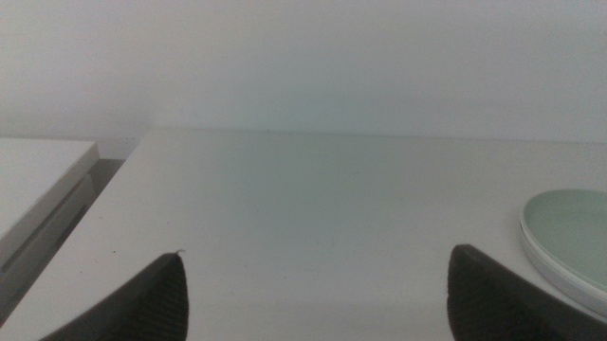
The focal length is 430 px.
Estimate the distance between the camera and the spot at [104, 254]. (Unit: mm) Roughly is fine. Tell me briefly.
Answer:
Roughly 378 mm.
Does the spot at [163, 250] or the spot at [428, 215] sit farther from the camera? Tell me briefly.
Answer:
the spot at [428, 215]
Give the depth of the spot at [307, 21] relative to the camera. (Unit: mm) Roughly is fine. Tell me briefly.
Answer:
Maybe 555 mm.
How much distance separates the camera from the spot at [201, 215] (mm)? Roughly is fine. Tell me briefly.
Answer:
435 mm from the camera.
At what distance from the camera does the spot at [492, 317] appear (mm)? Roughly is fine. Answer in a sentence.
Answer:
The depth is 94 mm.
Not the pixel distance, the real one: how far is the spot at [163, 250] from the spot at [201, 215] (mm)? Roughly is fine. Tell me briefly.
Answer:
Close to 59 mm.
